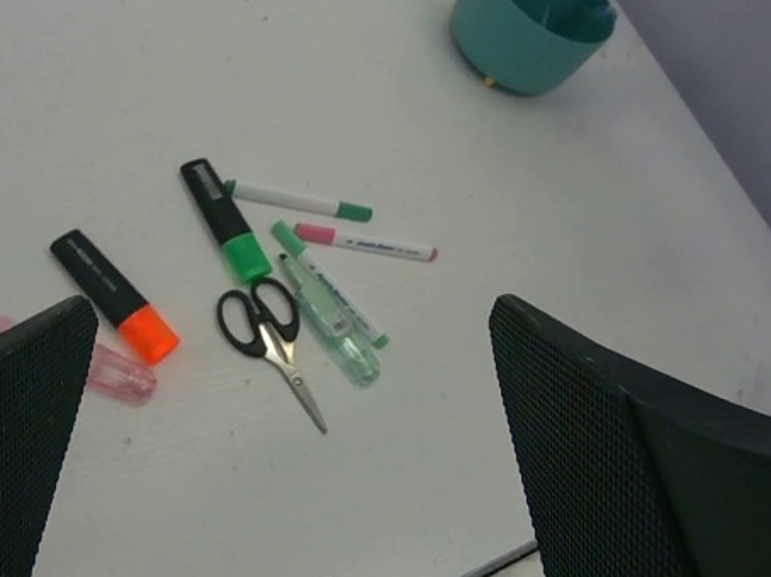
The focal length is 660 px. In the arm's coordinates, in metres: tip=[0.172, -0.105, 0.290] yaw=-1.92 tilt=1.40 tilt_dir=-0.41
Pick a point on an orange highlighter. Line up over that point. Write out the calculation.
Orange highlighter: at (138, 323)
Spot straight below the gripper: (134, 521)
Gap right in the picture ~ -0.015 m
Gap up in the picture ~ 0.115 m
Picture right, in the arm's axes = (cos(yaw), sin(yaw)) = (cos(-1.92), sin(-1.92)) = (-0.342, -0.940)
Picture up, in the arm's axes = (-sin(yaw), cos(yaw)) = (0.940, -0.342)
Move = gap right * picture right + gap up * picture up = -0.015 * (-0.342, -0.940) + 0.115 * (0.940, -0.342) = (0.113, -0.025) m
New position = tip + move = (0.172, -0.105) + (0.113, -0.025) = (0.285, -0.130) m
Distance to move = sqrt(0.113**2 + (-0.025)**2) = 0.116 m
Lined up before the move (within 0.02 m)? 0.116 >= 0.02, so no
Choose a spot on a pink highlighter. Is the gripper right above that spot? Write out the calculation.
Pink highlighter: at (116, 374)
Spot straight below the gripper: (134, 521)
Gap right in the picture ~ -0.023 m
Gap up in the picture ~ 0.081 m
Picture right, in the arm's axes = (cos(yaw), sin(yaw)) = (cos(-1.92), sin(-1.92)) = (-0.342, -0.940)
Picture up, in the arm's axes = (-sin(yaw), cos(yaw)) = (0.940, -0.342)
Move = gap right * picture right + gap up * picture up = -0.023 * (-0.342, -0.940) + 0.081 * (0.940, -0.342) = (0.084, -0.006) m
New position = tip + move = (0.172, -0.105) + (0.084, -0.006) = (0.256, -0.111) m
Distance to move = sqrt(0.084**2 + (-0.006)**2) = 0.084 m
Lined up (within 0.02 m)? 0.084 >= 0.02, so no
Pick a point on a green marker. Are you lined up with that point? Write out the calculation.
Green marker: at (338, 335)
Spot straight below the gripper: (134, 521)
Gap right in the picture ~ 0.124 m
Gap up in the picture ~ 0.128 m
Picture right, in the arm's axes = (cos(yaw), sin(yaw)) = (cos(-1.92), sin(-1.92)) = (-0.342, -0.940)
Picture up, in the arm's axes = (-sin(yaw), cos(yaw)) = (0.940, -0.342)
Move = gap right * picture right + gap up * picture up = 0.124 * (-0.342, -0.940) + 0.128 * (0.940, -0.342) = (0.078, -0.160) m
New position = tip + move = (0.172, -0.105) + (0.078, -0.160) = (0.250, -0.265) m
Distance to move = sqrt(0.078**2 + (-0.160)**2) = 0.178 m
Lined up (within 0.02 m)? 0.178 >= 0.02, so no
